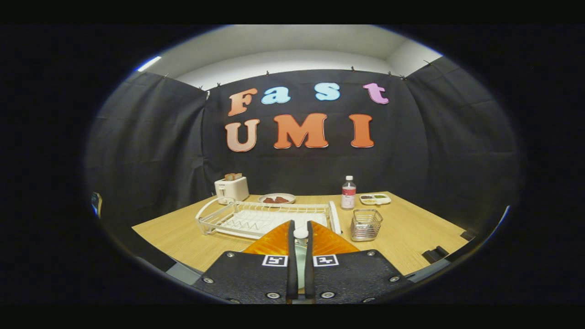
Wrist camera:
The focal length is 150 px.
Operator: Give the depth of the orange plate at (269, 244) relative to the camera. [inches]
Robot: 3.5 inches.
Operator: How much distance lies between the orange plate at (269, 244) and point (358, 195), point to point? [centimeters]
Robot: 81.7 centimeters.
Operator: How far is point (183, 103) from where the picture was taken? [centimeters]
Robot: 76.6 centimeters.
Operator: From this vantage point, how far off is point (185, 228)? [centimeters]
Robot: 40.0 centimeters.
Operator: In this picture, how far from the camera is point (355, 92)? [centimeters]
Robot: 79.6 centimeters.
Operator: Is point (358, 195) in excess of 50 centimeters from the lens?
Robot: Yes.
